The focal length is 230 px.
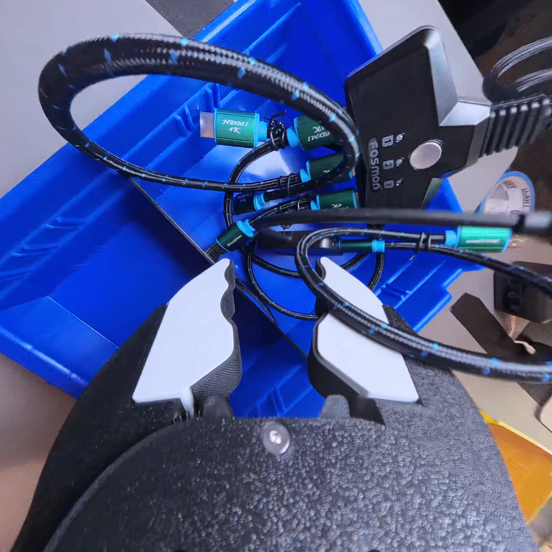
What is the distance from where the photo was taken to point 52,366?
0.548ft

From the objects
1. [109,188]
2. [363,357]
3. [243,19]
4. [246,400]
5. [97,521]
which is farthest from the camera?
[246,400]

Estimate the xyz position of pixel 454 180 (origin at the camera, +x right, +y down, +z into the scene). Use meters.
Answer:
(0.206, -0.110, 0.267)

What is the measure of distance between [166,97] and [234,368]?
13.1cm

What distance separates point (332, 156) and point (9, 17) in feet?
0.795

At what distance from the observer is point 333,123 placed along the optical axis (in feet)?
0.229

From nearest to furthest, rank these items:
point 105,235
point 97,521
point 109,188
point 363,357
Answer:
point 97,521 → point 363,357 → point 109,188 → point 105,235

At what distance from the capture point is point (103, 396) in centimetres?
6.1

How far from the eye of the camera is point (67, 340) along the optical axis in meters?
0.187

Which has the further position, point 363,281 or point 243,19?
point 363,281

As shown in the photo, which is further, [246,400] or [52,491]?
[246,400]

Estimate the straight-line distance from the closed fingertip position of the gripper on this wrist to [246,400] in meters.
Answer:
0.147

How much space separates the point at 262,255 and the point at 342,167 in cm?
13.1

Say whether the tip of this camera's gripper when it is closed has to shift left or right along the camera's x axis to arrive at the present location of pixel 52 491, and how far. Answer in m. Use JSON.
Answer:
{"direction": "left", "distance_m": 0.043}

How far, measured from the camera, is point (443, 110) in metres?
0.108

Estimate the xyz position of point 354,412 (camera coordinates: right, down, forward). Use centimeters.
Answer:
(2.2, 3.9, 6.6)

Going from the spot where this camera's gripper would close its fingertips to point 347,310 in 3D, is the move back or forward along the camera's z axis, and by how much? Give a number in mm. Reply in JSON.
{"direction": "back", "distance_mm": 62}

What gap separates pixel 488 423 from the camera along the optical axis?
0.937 feet

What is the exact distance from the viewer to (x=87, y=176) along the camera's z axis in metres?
0.119

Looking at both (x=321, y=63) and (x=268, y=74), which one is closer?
(x=268, y=74)

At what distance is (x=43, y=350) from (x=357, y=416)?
0.216m

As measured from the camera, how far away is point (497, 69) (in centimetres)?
14.3

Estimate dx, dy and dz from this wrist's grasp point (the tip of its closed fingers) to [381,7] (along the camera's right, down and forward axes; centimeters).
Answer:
(9.7, -23.6, 6.6)

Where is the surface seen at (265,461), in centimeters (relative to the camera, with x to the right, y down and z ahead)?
(-0.2, 3.7, 4.6)

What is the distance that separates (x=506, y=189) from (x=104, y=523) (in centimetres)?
47.5

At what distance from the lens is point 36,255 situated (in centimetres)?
14.1

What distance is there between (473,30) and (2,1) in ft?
1.478
